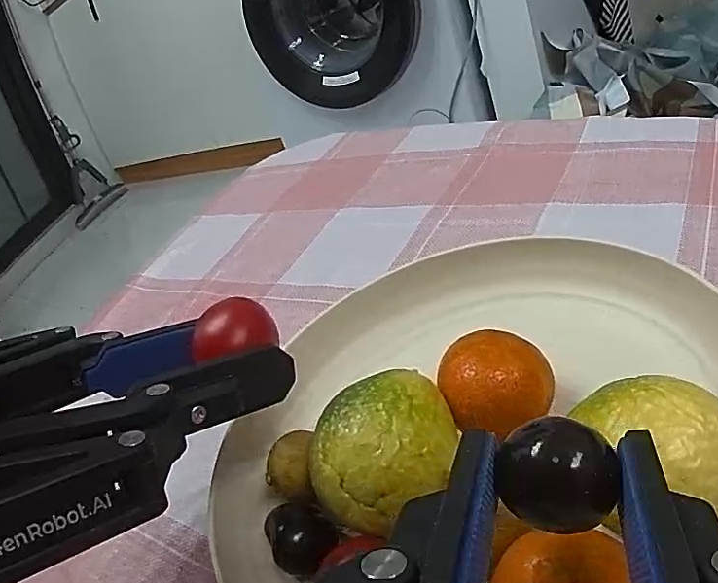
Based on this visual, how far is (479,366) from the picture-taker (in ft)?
0.607

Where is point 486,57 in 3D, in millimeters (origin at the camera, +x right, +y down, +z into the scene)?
(245, -494, 1171)

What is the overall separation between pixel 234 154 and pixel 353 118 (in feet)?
2.071

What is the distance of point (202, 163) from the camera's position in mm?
2021

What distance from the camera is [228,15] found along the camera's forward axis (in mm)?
1508

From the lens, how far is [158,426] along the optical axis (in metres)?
0.148

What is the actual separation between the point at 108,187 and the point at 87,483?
8.222 feet

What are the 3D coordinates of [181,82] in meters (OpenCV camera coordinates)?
(-0.611, -0.653, 1.796)

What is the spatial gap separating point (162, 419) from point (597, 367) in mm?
148

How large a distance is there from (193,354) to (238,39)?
155.0cm

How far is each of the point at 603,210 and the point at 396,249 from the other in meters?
0.114

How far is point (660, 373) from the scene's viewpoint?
185mm

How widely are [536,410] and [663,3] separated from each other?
60.42 inches

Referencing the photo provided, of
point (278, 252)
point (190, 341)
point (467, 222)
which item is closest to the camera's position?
point (190, 341)

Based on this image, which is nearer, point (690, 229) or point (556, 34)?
point (690, 229)

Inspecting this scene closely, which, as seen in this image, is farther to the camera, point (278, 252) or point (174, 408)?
point (278, 252)

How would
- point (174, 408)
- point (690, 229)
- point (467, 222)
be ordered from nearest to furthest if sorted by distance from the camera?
point (174, 408), point (690, 229), point (467, 222)

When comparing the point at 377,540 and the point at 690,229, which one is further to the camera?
the point at 690,229

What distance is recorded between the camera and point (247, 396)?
18.0 cm

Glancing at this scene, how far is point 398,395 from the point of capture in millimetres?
172

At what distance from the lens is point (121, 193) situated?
7.676 ft

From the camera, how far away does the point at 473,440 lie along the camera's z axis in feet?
0.365

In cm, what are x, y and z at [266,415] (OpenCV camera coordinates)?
(-3.9, 4.8, 23.4)
